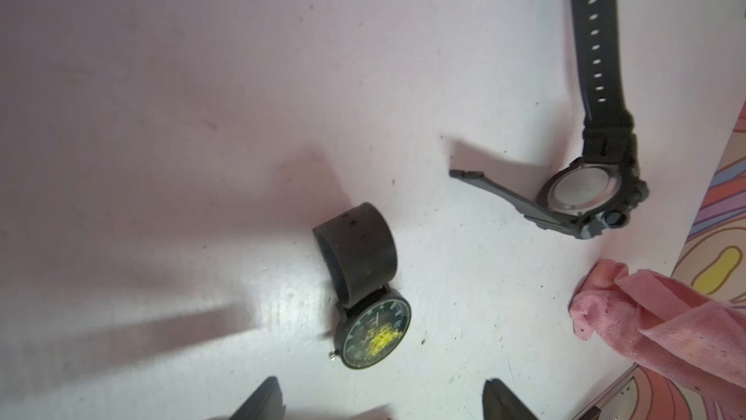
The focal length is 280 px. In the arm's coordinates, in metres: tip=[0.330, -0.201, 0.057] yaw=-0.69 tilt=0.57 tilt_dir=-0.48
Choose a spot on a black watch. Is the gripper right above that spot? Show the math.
Black watch: pixel (375, 331)
Where the gripper would land: (340, 337)
Offset right in the picture ≈ 0.017 m
Offset up in the picture ≈ -0.004 m
Picture right, in the arm's axes = (cos(yaw), sin(yaw)) = (cos(-0.69), sin(-0.69)) = (0.771, -0.637)
Picture up, in the arm's axes = (-sin(yaw), cos(yaw)) = (0.637, 0.771)
Move = offset right · picture right + offset up · picture up = 0.017 · (0.771, -0.637) + (-0.004) · (0.637, 0.771) = (0.011, -0.014) m
New position = tip + move = (0.330, -0.201) + (0.011, -0.014) = (0.341, -0.215) m
Distance to move = √(0.011² + (-0.014)²) = 0.018 m
Lined up (within 0.02 m)? 0.018 < 0.02, so yes
